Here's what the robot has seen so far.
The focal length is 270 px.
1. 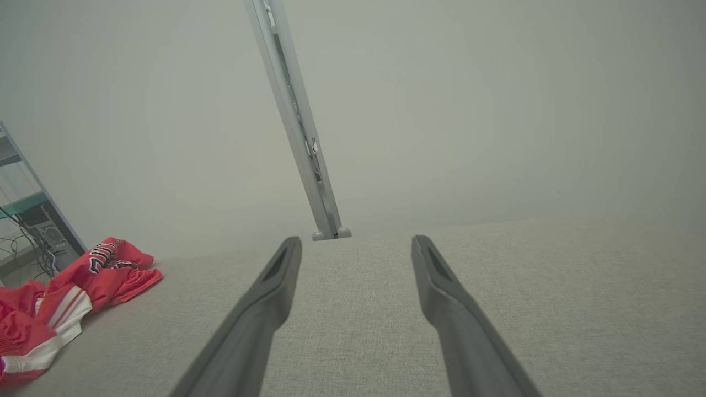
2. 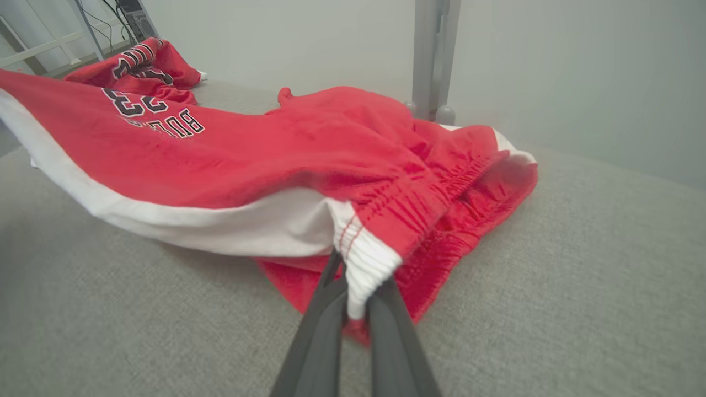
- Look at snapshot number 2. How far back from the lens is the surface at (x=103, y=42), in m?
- Estimated at 1.29 m.
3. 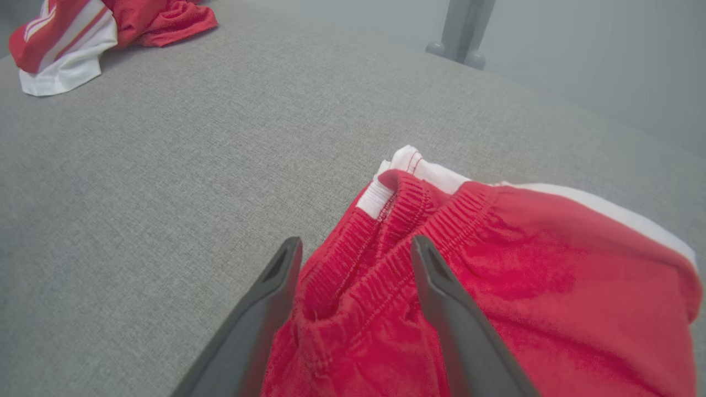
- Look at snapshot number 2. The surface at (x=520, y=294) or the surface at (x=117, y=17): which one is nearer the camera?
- The surface at (x=520, y=294) is closer to the camera.
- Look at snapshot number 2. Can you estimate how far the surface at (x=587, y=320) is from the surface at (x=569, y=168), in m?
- They're about 0.14 m apart.
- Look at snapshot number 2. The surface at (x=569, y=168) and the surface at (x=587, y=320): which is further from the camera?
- the surface at (x=569, y=168)
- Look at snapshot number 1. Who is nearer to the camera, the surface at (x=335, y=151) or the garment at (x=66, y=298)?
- The garment at (x=66, y=298), by the look of it.
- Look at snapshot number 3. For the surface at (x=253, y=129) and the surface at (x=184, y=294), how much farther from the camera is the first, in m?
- The surface at (x=253, y=129) is 0.06 m farther back.
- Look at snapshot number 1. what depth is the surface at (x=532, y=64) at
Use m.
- I'd estimate 0.51 m.
